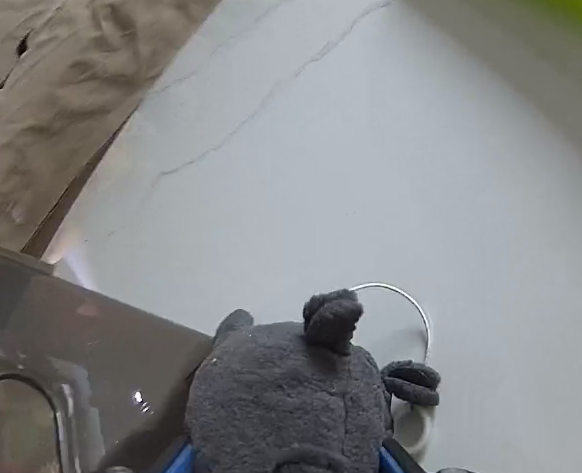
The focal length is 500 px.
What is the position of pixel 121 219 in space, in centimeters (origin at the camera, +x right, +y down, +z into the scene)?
(-13.5, -1.6, 39.4)

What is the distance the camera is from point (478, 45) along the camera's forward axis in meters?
0.21

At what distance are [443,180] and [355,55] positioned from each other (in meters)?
0.11

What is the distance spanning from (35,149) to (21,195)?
9.6cm

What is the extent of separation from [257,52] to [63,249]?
0.28 metres

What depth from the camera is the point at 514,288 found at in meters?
0.16

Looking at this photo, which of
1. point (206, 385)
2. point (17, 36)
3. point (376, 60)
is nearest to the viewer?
point (206, 385)

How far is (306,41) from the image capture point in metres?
0.30

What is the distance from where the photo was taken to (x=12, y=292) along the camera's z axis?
0.17 meters

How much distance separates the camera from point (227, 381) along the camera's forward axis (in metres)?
0.13

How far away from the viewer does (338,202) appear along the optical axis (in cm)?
23.2

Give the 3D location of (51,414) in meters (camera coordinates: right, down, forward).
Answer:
(-0.077, 0.054, 0.142)

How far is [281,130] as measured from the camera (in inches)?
11.22

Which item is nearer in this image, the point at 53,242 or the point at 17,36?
the point at 53,242

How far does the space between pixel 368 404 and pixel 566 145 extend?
11.8 centimetres

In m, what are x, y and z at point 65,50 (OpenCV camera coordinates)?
(-0.388, -0.343, 0.797)

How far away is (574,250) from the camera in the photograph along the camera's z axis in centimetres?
15.0

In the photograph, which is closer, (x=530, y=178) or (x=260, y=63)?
(x=530, y=178)

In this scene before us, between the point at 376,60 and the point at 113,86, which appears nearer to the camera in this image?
the point at 376,60

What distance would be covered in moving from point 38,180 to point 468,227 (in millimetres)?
856

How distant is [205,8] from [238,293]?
664 millimetres

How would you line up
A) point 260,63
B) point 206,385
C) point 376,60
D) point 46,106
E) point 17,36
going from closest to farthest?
point 206,385, point 376,60, point 260,63, point 46,106, point 17,36

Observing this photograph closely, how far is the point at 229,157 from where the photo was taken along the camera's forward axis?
1.025 feet
